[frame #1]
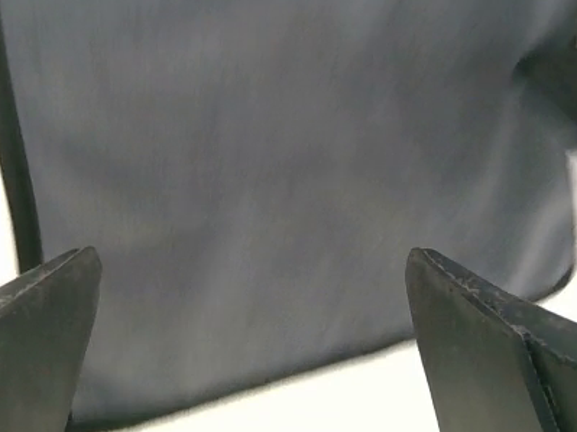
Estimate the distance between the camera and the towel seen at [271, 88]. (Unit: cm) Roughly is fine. about 23 cm
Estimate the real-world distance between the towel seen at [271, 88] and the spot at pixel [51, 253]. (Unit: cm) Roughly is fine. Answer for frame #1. about 11 cm
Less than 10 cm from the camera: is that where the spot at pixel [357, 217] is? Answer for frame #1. no
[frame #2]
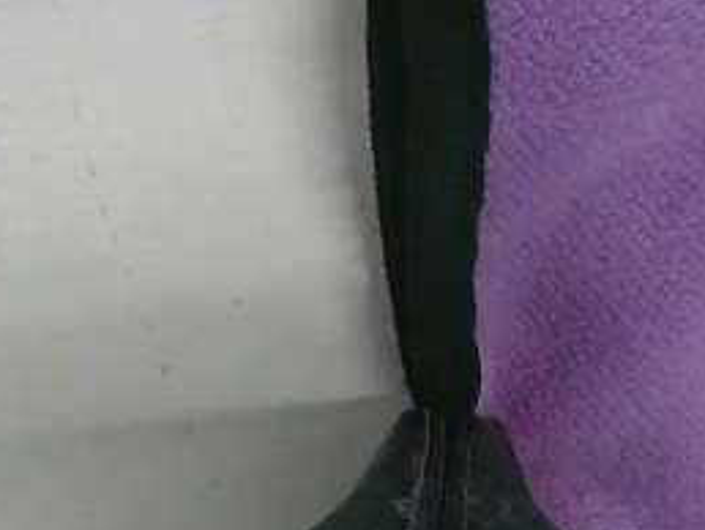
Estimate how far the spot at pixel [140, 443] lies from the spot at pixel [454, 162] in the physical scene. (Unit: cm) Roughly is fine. about 5 cm
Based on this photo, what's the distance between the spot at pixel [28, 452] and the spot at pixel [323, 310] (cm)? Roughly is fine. about 4 cm
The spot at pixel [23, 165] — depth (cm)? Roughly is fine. about 13 cm
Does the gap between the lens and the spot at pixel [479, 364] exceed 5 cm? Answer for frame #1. yes
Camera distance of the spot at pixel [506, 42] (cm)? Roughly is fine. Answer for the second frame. about 13 cm
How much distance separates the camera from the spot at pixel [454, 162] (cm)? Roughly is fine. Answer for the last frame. about 13 cm
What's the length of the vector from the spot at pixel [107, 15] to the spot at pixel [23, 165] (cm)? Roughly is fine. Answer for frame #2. about 2 cm
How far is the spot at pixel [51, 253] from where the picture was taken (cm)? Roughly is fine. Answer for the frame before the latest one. about 21 cm
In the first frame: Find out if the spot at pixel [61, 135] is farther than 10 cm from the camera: yes
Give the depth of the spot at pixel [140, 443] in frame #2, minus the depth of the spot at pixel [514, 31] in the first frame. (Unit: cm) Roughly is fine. -13 cm
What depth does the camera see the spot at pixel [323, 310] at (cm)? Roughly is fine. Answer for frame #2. about 14 cm
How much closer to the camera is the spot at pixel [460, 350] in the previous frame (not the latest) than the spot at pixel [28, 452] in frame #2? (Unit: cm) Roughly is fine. 3 cm
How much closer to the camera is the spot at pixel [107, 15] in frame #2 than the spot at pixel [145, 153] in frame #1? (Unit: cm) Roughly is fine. 9 cm
